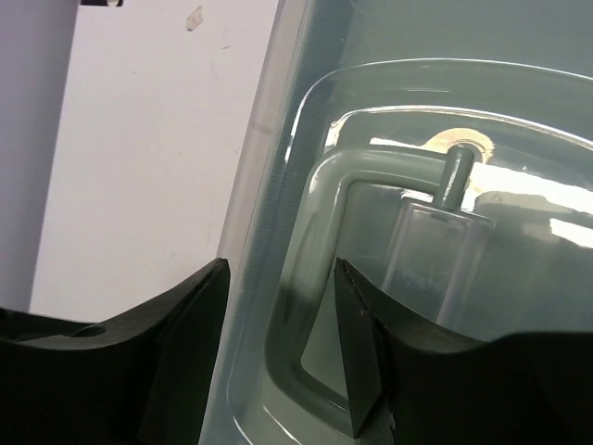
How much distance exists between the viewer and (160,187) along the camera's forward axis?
493 mm

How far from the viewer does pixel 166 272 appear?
0.491 metres

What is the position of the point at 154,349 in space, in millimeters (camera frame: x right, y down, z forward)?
(-29, 25, 74)

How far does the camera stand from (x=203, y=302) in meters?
0.109

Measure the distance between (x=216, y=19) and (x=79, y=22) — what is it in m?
0.295

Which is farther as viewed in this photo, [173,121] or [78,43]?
[78,43]

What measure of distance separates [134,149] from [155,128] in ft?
0.164

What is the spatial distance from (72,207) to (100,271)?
0.125 m

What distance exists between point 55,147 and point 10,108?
85mm

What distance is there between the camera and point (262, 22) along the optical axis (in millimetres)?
412

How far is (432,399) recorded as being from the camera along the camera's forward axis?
53 millimetres

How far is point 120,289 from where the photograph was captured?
0.538 metres

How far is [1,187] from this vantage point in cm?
59.2

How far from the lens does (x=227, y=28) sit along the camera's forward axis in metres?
0.436

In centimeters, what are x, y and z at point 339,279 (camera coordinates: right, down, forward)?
(1.6, 1.9, 13.6)

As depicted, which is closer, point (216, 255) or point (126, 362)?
point (126, 362)

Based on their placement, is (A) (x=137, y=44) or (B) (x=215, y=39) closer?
(B) (x=215, y=39)

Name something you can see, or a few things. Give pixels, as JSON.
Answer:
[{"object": "lid handle", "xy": [310, 250]}]
